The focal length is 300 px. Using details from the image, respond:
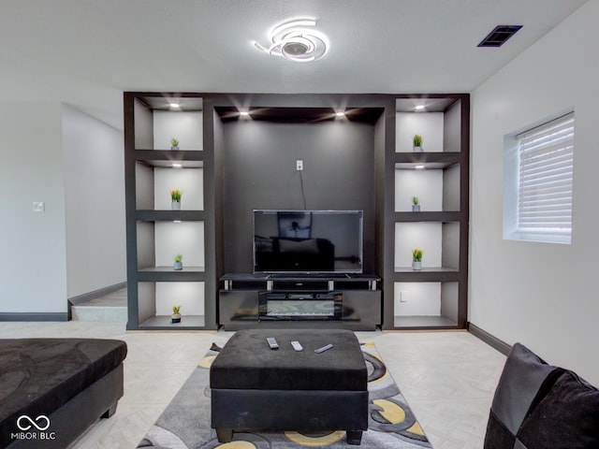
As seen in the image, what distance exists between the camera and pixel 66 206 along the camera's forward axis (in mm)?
3834

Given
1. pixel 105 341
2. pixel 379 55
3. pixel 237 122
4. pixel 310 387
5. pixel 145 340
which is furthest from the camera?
pixel 237 122

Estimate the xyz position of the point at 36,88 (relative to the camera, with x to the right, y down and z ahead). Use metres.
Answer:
(-2.90, -1.50, 3.37)

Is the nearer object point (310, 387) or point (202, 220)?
point (310, 387)

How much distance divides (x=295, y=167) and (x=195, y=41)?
178cm

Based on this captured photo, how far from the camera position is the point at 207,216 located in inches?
135

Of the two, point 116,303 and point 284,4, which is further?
point 116,303

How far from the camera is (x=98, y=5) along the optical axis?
205 centimetres

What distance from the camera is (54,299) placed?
379 cm

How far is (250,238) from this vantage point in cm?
386

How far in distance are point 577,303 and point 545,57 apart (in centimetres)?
187

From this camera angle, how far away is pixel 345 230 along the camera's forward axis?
358cm

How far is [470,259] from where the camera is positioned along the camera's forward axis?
3436 mm

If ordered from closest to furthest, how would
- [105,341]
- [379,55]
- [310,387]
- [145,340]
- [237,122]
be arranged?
[310,387], [105,341], [379,55], [145,340], [237,122]

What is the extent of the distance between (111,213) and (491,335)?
5.27 m

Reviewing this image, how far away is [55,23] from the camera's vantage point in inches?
88.0

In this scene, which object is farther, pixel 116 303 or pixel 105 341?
pixel 116 303

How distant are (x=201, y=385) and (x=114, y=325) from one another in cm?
210

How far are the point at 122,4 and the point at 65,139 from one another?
8.26ft

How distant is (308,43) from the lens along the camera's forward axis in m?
2.36

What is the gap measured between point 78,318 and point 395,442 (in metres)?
3.94

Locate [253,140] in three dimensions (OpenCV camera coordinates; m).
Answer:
(-0.58, -1.05, 3.84)

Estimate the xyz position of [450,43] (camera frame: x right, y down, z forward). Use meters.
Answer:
(1.22, -1.47, 2.47)
